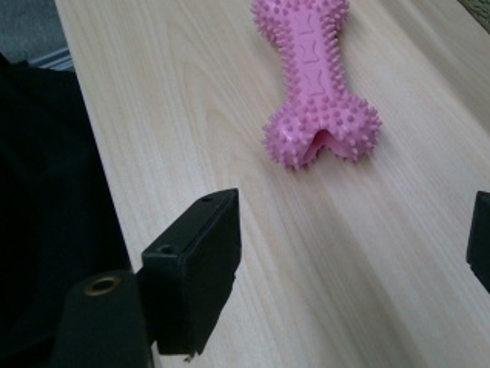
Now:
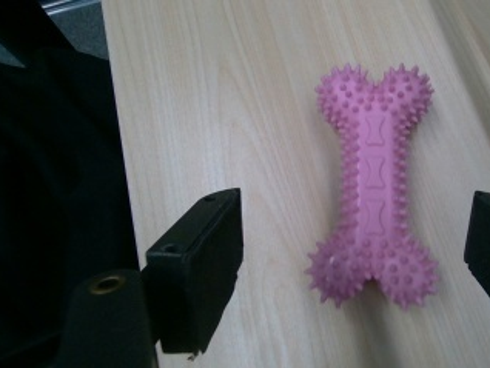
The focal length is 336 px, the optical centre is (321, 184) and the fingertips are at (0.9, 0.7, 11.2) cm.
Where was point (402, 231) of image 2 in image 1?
[341, 90]
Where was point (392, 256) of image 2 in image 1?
[334, 106]
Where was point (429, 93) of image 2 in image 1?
out of view
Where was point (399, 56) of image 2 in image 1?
out of view
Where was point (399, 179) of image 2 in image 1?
[331, 54]
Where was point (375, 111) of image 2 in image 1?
[302, 10]
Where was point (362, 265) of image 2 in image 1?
[311, 119]
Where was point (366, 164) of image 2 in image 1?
[300, 46]
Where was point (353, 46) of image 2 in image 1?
out of view
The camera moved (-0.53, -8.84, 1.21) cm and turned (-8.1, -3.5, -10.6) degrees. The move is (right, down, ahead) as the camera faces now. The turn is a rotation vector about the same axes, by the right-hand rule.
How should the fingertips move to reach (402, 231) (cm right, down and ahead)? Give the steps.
Match in image 1: (341, 90)
Lens distortion: small
With the camera's turn undone = (341, 90) rotated by (8.1, 3.5, 10.6) degrees = (386, 43)
Shift in y = 43 - 231 = -188 px
Pixels from centre = 43 - 184 = -141 px
Depth = (focal length * move down - pixels from centre * move ahead) / shift = (336 * (-8.84) - (-141) * 1.21) / (-188) = (-2970.24 - (-170.61)) / (-188) = -2799.63 / (-188) = 14.9 cm
Right of the camera = (x - centre x) * depth / focal length = (402 - 321) * 14.9 / 336 = 3.6 cm
Down from the camera = (y - centre y) * depth / focal length = (231 - 184) * 14.9 / 336 = 2.1 cm
Offset = (right, down, depth) - fingertips = (3.6, 2.1, 14.9) - (0.9, 0.7, 11.2) = (2.7, 1.4, 3.7) cm
If I closed now, would that point be between the fingertips? no
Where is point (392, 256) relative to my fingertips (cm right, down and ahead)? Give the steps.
Match in image 1: (334, 106)
Lens distortion: small
With the camera's turn undone = (334, 106) rotated by (8.1, 3.5, 10.6) degrees = (375, 59)
Shift in y = 59 - 256 = -197 px
Pixels from centre = 59 - 184 = -125 px
Depth = (focal length * move down - pixels from centre * move ahead) / shift = (336 * (-8.84) - (-125) * 1.21) / (-197) = (-2970.24 - (-151.25)) / (-197) = -2818.99 / (-197) = 14.3 cm
Right of the camera = (x - centre x) * depth / focal length = (392 - 321) * 14.3 / 336 = 3.0 cm
Down from the camera = (y - centre y) * depth / focal length = (256 - 184) * 14.3 / 336 = 3.1 cm
Offset = (right, down, depth) - fingertips = (3.0, 3.1, 14.3) - (0.9, 0.7, 11.2) = (2.1, 2.4, 3.1) cm
If I closed now, would that point be between the fingertips? no
